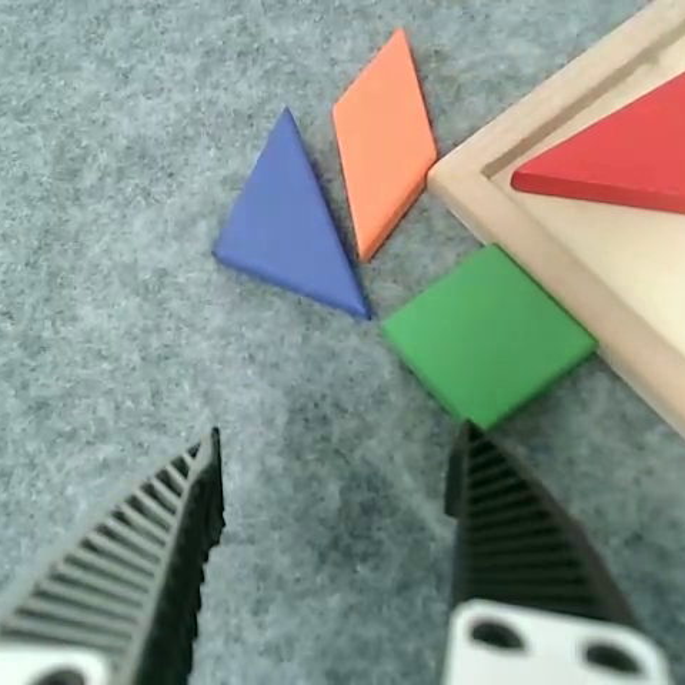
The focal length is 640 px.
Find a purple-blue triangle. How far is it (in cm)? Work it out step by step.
Pixel: (280, 236)
Edge pixels: (216, 258), (328, 212)
Size in pixels = sqrt((328 - 216)^2 + (258 - 212)^2) = 121 px
True size ≈ 3.3 cm
Depth = focal length * true size / size in pixels = 640 * 3.3 / 121 = 17.5 cm
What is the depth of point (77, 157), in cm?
20.7
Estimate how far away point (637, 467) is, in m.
0.15
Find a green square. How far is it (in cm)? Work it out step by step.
Pixel: (485, 338)
Edge pixels: (426, 384), (546, 292)
Size in pixels = sqrt((546 - 426)^2 + (384 - 292)^2) = 151 px
True size ≈ 3.6 cm
Depth = focal length * true size / size in pixels = 640 * 3.6 / 151 = 15.3 cm
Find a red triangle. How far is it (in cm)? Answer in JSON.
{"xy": [670, 153], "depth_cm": 15.9}
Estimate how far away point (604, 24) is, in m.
0.19
